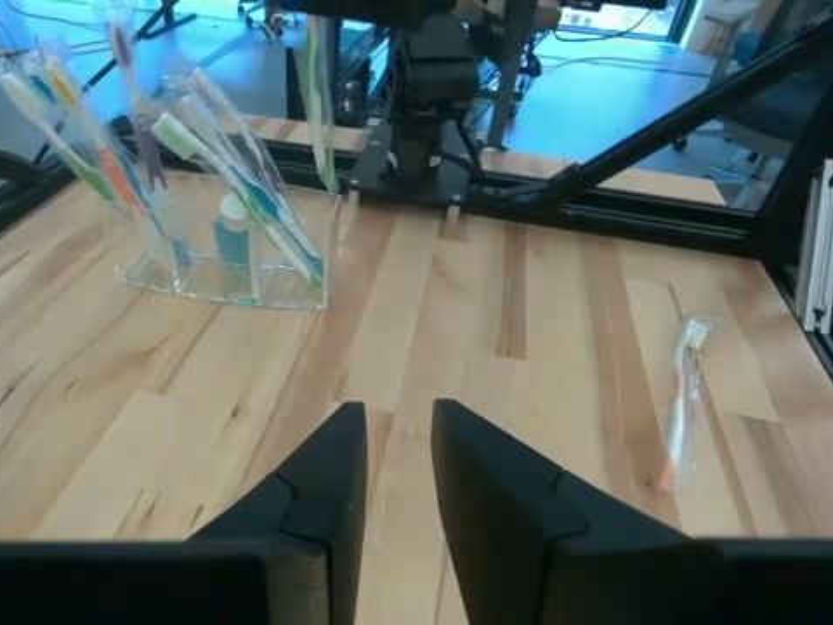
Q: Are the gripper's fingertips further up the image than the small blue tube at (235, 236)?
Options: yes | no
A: no
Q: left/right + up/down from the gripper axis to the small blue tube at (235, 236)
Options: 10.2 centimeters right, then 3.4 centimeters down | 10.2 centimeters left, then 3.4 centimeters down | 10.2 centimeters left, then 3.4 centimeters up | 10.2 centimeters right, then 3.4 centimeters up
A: 10.2 centimeters left, then 3.4 centimeters down
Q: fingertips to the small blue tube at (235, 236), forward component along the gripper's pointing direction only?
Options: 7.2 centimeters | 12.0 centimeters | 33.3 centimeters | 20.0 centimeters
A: 33.3 centimeters
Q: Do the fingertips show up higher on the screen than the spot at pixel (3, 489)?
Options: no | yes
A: yes
